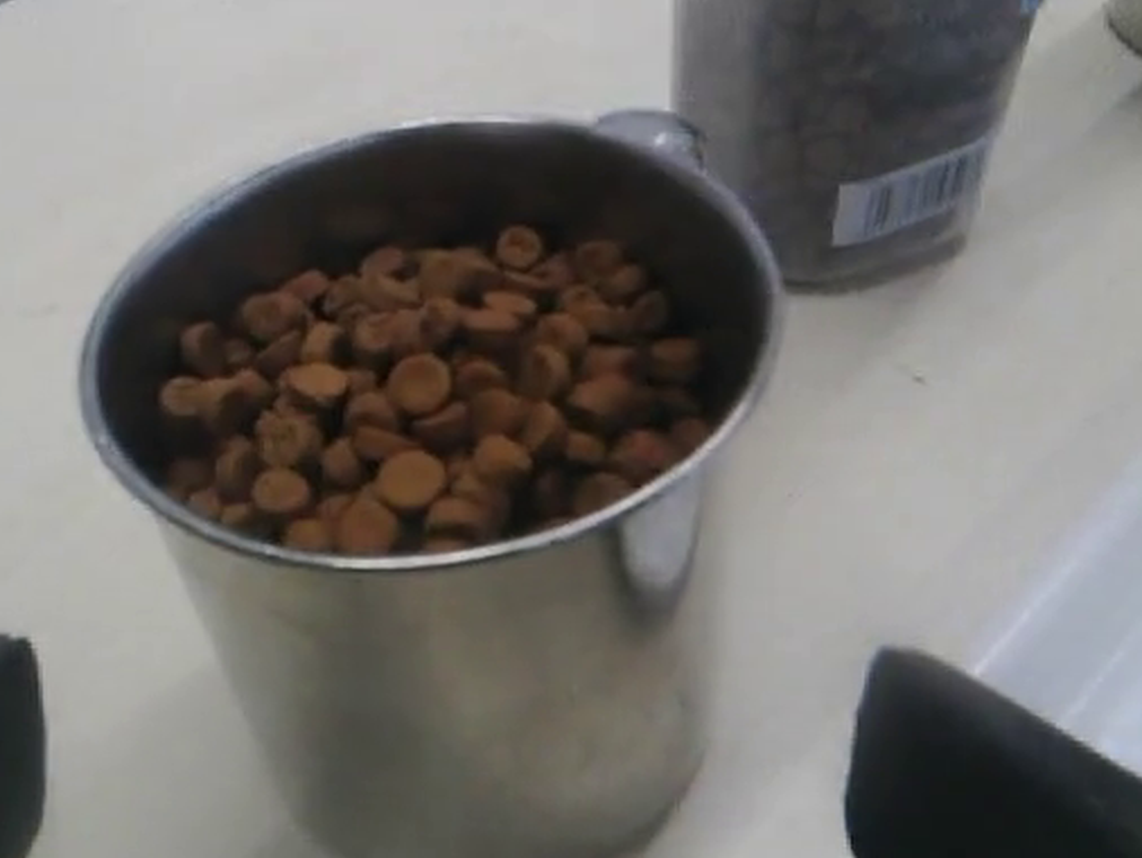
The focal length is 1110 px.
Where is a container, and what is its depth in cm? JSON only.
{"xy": [477, 721], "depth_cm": 12.8}
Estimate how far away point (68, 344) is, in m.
0.269
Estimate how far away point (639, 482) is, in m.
0.137
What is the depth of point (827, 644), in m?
0.186
